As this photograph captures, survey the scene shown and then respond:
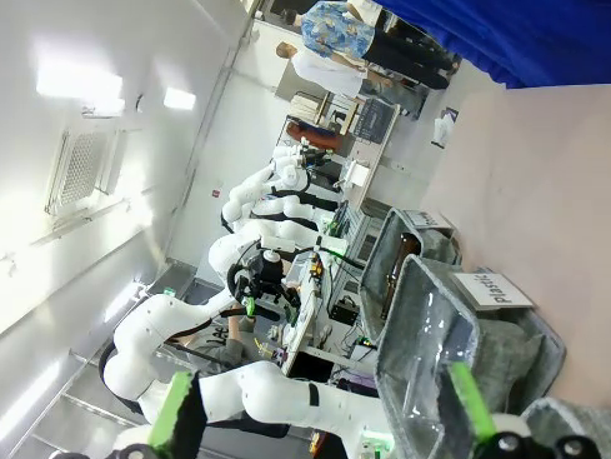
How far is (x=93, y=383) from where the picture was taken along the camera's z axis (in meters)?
3.479

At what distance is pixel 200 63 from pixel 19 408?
369.6 cm

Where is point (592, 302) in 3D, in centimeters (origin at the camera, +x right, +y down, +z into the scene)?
(29.6, 7.2, 39.3)

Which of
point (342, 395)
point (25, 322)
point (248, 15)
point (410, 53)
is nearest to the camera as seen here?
point (342, 395)

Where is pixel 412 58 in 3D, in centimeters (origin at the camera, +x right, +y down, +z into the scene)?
(106.6, -172.0, 419.4)

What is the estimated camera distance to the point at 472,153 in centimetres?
85.8

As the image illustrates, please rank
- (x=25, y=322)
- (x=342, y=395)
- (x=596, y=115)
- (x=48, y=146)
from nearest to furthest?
(x=596, y=115) < (x=342, y=395) < (x=48, y=146) < (x=25, y=322)

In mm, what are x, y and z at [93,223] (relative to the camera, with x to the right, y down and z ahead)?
(-1697, -62, 3322)

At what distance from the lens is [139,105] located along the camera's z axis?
3.444 meters

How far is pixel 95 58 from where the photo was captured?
2.515 m

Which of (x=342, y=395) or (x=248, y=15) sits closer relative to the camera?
(x=342, y=395)

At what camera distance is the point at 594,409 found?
0.932ft

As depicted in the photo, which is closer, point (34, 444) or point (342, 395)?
point (342, 395)

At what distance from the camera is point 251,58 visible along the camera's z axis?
18.012 feet

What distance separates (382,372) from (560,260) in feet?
1.154

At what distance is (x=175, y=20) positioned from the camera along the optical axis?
11.226 feet

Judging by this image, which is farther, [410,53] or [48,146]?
[410,53]

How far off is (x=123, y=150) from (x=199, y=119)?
192.7 cm

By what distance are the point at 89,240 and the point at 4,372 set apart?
49.65 inches

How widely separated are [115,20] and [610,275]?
303.5 cm

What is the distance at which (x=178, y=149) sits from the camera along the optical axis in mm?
4773

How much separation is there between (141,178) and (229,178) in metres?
1.641

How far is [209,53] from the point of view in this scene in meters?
4.589
